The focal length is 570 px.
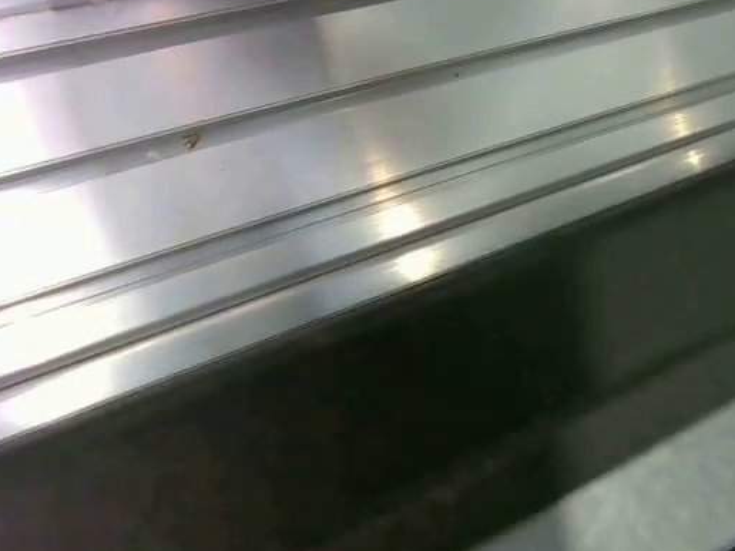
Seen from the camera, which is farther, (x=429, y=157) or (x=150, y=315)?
(x=429, y=157)

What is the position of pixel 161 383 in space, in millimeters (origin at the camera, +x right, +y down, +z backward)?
(-71, 37, -196)

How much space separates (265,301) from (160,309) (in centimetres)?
3.7

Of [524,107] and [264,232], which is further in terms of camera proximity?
[524,107]

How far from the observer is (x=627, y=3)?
0.876 ft

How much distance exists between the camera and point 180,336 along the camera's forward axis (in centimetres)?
20.3

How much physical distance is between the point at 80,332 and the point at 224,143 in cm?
8.5

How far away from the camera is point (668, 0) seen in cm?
27.4

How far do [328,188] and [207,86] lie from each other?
0.059 metres

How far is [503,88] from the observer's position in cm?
24.6

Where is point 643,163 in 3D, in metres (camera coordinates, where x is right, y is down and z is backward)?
(0.130, -0.053, -0.261)

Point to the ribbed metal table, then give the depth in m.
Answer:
(351, 194), 0.225 m

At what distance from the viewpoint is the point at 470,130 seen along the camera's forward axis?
240 mm

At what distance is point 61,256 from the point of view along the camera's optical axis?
196 mm

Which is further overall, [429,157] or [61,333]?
[429,157]

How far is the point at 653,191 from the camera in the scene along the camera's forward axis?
0.258 meters

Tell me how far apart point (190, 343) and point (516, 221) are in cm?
14.1

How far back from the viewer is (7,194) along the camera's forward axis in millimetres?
193
